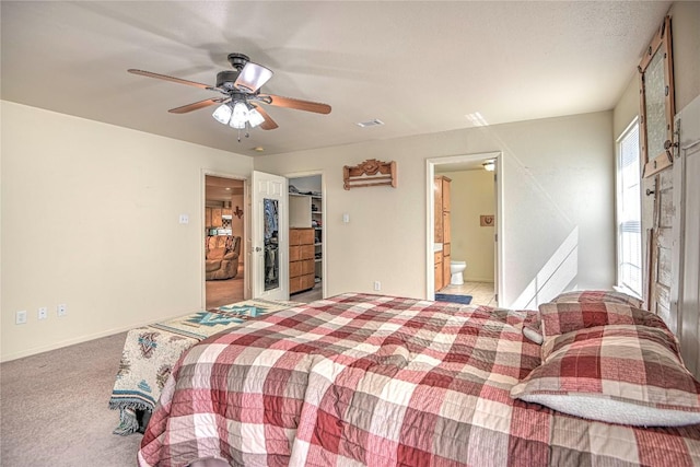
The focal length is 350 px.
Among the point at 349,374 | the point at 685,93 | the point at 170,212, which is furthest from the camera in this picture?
the point at 170,212

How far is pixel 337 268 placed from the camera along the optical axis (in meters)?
5.15

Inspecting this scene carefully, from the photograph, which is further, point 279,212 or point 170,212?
point 279,212

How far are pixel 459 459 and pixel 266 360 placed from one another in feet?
2.62

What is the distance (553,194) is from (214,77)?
3.60 metres

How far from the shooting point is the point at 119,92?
3.05 meters

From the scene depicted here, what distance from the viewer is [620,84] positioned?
2.95 m

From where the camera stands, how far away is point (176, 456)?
143 centimetres

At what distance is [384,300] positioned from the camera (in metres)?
2.55

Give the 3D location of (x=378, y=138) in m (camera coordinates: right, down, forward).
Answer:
(0.39, -1.29, 4.72)

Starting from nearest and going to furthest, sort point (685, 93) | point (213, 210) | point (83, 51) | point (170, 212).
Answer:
1. point (685, 93)
2. point (83, 51)
3. point (170, 212)
4. point (213, 210)

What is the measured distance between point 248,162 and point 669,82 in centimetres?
522

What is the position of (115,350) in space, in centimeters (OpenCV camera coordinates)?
(-235, 117, 348)

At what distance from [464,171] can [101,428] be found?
6.95m

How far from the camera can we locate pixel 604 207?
365 cm

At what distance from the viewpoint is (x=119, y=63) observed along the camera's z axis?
2.52 meters

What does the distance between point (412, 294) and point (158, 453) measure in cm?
353

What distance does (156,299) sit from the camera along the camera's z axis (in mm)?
4484

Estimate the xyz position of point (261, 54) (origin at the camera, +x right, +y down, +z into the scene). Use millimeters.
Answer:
(-600, -1222, 2367)

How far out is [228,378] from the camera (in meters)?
1.43

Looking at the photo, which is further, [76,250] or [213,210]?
[213,210]

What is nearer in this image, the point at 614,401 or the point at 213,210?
the point at 614,401

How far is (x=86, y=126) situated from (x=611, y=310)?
4.89m
